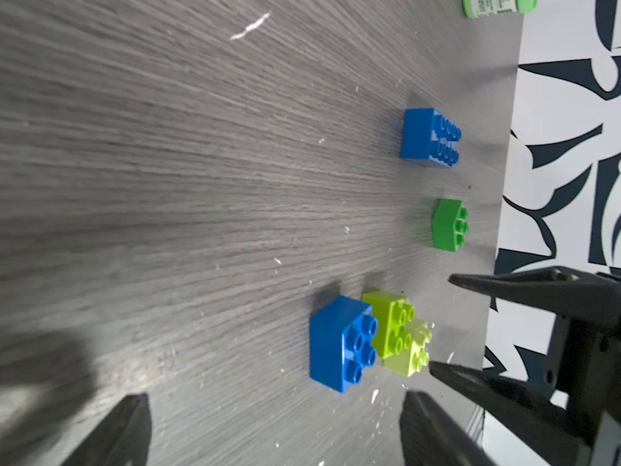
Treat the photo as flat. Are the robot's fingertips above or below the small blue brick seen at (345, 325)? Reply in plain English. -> The robot's fingertips appear below the small blue brick seen at (345, 325) in the photo.
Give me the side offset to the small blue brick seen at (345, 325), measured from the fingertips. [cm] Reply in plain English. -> The left-right offset of the small blue brick seen at (345, 325) with respect to the end effector is 3.6cm to the right.
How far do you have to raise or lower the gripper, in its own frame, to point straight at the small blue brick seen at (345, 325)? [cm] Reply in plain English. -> The up/down move of the end effector in its own frame that lines it up with the small blue brick seen at (345, 325) is 3.7cm down.
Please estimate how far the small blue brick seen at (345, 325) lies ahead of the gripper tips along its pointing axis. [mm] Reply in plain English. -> Projected onto the approach axis, the distance from the fingertips to the small blue brick seen at (345, 325) comes to 69mm.
